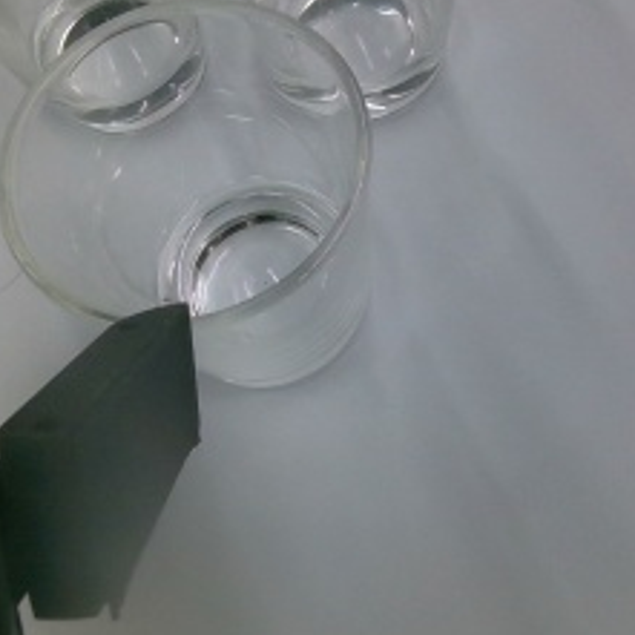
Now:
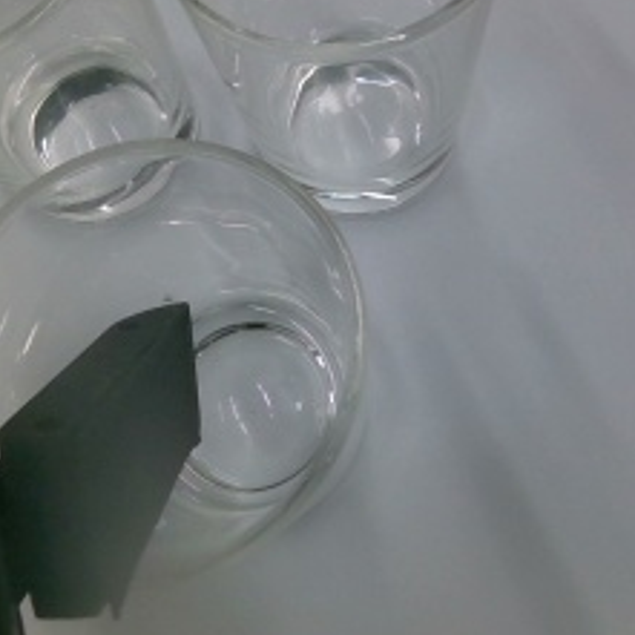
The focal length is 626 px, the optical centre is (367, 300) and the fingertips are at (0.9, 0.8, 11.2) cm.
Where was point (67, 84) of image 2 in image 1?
[94, 12]
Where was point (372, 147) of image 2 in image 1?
[368, 64]
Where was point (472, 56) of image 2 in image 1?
out of view
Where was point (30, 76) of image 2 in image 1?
[62, 2]
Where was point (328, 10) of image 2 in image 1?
out of view
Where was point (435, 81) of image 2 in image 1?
[424, 3]
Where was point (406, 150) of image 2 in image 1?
[399, 66]
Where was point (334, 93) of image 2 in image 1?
[335, 16]
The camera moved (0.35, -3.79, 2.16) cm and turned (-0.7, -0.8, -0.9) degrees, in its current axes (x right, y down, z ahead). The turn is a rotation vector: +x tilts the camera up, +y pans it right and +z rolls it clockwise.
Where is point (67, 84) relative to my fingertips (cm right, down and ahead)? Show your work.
Match in image 1: (94, 12)
Lens distortion: small
With the camera's turn undone = (94, 12) rotated by (0.7, 0.8, 0.9) degrees = (107, 0)
Parallax in y = 0 − 84 = -84 px
Pixels from centre = 0 − 300 = -300 px
Depth = (focal length × move down − pixels from centre × move ahead) ÷ parallax = (626 × (-3.79) − (-300) × 2.16) ÷ (-84) = (-2372.54 − (-648)) ÷ (-84) = -1724.54 ÷ (-84) = 20.5 cm
Right of the camera = (x − centre x) × depth ÷ focal length = (67 − 367) × 20.5 ÷ 626 = -9.8 cm
Down from the camera = (y − centre y) × depth ÷ focal length = (84 − 300) × 20.5 ÷ 626 = -7.1 cm
From the fingertips = (right, down, depth) − fingertips = (-9.8, -7.1, 20.5) − (0.9, 0.8, 11.2) = (-10.7, -7.9, 9.3) cm
Between the fingers? no
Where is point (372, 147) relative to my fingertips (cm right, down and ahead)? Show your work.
Match in image 1: (368, 64)
Lens distortion: small
With the camera's turn undone = (368, 64) rotated by (0.7, 0.8, 0.9) degrees = (381, 55)
Parallax in y = 55 − 147 = -92 px
Pixels from centre = 55 − 300 = -245 px
Depth = (focal length × move down − pixels from centre × move ahead) ÷ parallax = (626 × (-3.79) − (-245) × 2.16) ÷ (-92) = (-2372.54 − (-529.2)) ÷ (-92) = -1843.34 ÷ (-92) = 20.0 cm
Right of the camera = (x − centre x) × depth ÷ focal length = (372 − 367) × 20.0 ÷ 626 = 0.2 cm
Down from the camera = (y − centre y) × depth ÷ focal length = (147 − 300) × 20.0 ÷ 626 = -4.9 cm
From the fingertips = (right, down, depth) − fingertips = (0.2, -4.9, 20.0) − (0.9, 0.8, 11.2) = (-0.7, -5.7, 8.8) cm
Between the fingers? no
